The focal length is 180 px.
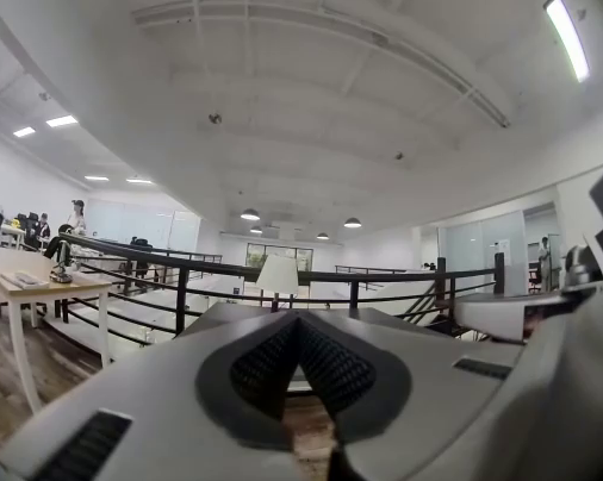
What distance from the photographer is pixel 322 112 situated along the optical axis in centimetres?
259.6

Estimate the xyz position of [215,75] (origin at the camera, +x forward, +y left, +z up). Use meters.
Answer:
(1.747, 1.172, 2.303)

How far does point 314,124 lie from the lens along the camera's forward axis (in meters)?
2.882

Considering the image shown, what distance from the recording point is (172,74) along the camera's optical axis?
61.06 inches

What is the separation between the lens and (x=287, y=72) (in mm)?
1829

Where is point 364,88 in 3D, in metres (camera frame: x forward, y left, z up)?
(2.059, -0.964, 2.193)

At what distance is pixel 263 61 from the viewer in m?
1.635

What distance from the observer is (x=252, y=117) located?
2660 mm

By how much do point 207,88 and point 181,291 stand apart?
2.837 m

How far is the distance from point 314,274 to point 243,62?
8.856ft

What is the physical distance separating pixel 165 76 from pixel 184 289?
2960 millimetres

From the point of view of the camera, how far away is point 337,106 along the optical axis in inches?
96.53

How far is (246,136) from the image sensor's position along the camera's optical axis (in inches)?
123.29

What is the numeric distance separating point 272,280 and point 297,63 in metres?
2.618

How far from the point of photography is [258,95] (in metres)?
2.212

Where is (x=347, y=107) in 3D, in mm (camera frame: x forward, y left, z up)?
(2458, -786, 2141)
